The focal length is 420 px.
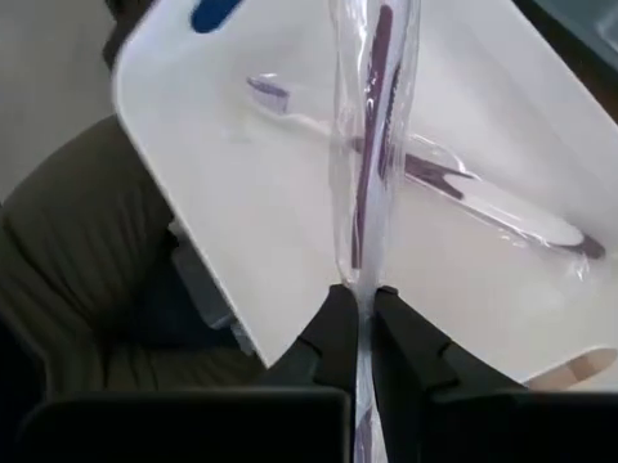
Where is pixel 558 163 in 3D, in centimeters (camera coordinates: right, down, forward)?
(10.6, -2.9, 17.3)

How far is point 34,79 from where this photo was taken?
136.6 cm

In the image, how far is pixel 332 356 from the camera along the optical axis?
2.67 inches

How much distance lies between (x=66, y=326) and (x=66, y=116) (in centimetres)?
120.7

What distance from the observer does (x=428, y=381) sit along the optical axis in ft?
0.198

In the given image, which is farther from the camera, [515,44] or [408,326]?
[515,44]

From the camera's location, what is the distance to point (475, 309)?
0.189 m

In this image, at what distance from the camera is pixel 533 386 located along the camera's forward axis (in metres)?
0.181

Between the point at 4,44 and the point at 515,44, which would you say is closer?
the point at 515,44

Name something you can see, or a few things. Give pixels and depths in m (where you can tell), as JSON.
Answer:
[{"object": "white tray", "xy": [233, 193], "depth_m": 0.231}, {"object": "wrapped purple toothbrush", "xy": [370, 142]}]

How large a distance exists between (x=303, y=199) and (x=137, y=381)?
21.0 cm

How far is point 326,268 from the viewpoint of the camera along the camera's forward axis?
0.224 meters

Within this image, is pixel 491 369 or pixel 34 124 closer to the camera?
pixel 491 369

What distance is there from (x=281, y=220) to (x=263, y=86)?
0.237 ft

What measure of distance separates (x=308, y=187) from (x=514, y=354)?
128mm

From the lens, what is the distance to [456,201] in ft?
0.618

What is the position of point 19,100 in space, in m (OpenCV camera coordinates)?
(-0.945, -0.428, 1.394)

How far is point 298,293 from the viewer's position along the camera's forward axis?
22.6cm
